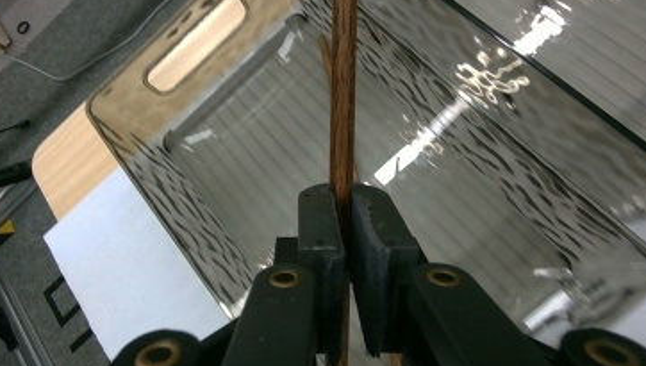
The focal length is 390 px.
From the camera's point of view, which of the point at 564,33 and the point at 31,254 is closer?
the point at 564,33

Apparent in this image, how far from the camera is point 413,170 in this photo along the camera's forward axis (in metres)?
0.254

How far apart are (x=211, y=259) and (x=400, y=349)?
0.527 ft

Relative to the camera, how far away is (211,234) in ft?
0.806

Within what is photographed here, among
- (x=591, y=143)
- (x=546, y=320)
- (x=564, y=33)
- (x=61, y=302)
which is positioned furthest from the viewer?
(x=61, y=302)

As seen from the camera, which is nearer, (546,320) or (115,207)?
(546,320)

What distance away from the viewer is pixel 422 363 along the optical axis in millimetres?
67

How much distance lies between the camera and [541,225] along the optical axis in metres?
0.220

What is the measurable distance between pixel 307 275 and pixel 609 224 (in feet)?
0.492

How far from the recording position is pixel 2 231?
1.170 metres

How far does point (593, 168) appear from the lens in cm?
20.0

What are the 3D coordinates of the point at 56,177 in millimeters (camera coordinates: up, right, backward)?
(5, -246, -346)

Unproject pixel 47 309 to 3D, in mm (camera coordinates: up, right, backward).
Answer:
(-365, -795, -1072)

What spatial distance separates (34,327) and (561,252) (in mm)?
1339

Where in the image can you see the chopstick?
(343,109)

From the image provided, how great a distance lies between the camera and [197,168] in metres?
0.292

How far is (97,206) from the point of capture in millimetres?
308
